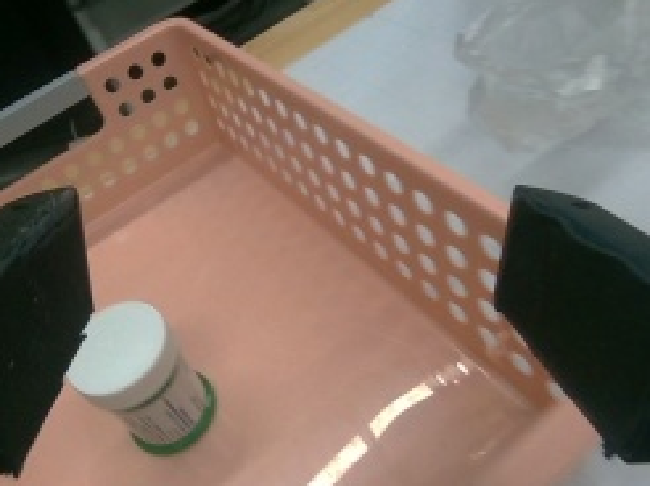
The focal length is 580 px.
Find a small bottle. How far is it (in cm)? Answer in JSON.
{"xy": [133, 376], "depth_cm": 19.7}
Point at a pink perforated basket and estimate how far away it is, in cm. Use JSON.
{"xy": [305, 241], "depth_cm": 29.0}
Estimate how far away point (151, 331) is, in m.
0.21
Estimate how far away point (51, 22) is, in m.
1.51
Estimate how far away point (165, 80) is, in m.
0.33
